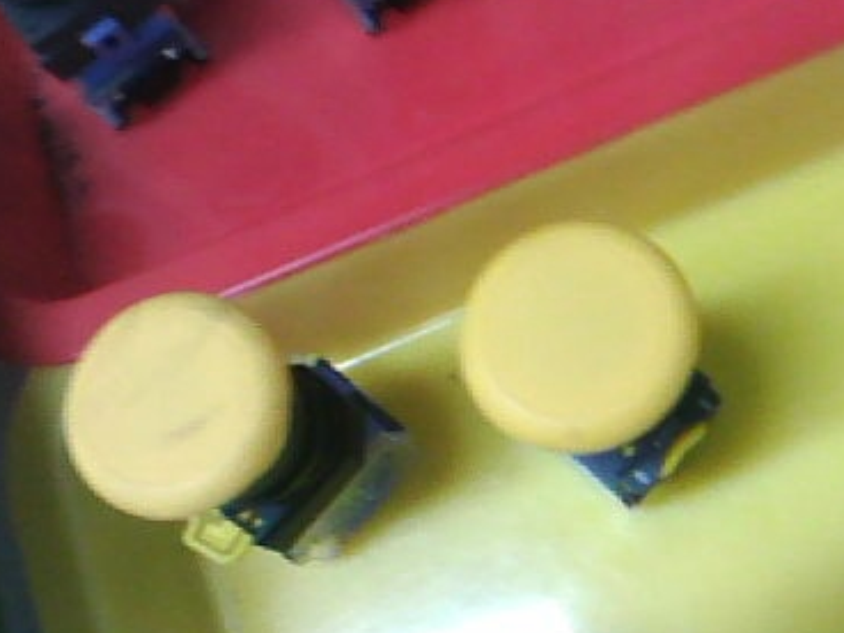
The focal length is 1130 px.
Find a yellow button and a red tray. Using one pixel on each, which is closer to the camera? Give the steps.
Yellow button: at (581, 331), depth ≈ 17.7 cm
Red tray: at (322, 136), depth ≈ 27.4 cm
Compare the depths: 17.7 < 27.4
Answer: yellow button
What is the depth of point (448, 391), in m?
0.260
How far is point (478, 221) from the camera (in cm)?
24.2
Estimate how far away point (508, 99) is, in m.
0.270
